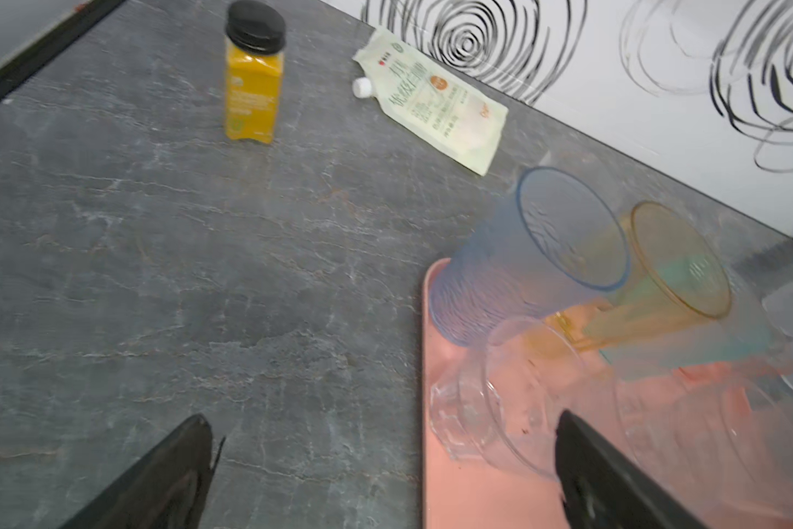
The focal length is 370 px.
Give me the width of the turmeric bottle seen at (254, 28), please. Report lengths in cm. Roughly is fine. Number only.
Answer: 4
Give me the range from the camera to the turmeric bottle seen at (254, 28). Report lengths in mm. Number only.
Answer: 266
